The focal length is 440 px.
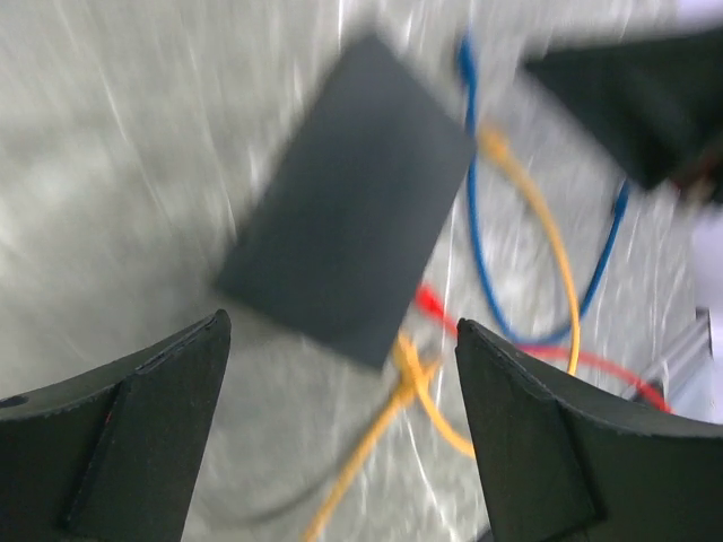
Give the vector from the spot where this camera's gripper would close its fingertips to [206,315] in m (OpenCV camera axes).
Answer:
(-0.066, 0.002, 0.056)

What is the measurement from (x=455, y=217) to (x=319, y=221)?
0.122m

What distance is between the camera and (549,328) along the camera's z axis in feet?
1.243

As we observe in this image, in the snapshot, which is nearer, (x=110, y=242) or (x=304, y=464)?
(x=110, y=242)

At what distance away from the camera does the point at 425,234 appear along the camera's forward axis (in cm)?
26.2

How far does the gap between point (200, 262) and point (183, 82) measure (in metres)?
0.080

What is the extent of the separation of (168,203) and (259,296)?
0.187 feet

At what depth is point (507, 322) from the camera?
0.343 m

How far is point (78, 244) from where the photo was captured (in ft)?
0.573

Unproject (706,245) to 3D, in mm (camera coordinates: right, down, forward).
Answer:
(462, -38, 582)

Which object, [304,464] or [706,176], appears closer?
[706,176]

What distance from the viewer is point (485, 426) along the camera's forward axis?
0.117 meters

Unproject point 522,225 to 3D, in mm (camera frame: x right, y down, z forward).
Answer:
(129, -39, 350)

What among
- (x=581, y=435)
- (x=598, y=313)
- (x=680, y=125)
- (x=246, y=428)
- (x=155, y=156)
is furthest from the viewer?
(x=598, y=313)

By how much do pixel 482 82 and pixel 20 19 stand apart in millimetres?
266

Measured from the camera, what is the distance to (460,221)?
1.004 feet

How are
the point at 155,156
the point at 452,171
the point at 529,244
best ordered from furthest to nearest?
the point at 529,244 > the point at 452,171 > the point at 155,156

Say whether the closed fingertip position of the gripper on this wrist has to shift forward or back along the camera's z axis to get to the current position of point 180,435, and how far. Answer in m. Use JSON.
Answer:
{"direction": "back", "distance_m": 0.040}

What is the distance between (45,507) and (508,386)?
0.285ft

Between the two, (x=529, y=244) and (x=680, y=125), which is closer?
(x=680, y=125)

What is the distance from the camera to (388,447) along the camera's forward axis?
27.5 cm

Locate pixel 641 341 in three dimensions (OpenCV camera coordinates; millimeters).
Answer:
(316, 76, 492)

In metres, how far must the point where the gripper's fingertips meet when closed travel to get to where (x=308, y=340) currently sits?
0.089

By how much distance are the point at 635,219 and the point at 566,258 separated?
147 millimetres

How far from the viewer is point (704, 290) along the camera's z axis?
608 millimetres

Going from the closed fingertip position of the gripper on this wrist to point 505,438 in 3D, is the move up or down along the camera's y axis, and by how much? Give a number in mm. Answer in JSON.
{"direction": "down", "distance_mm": 20}

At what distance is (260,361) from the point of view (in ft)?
0.730
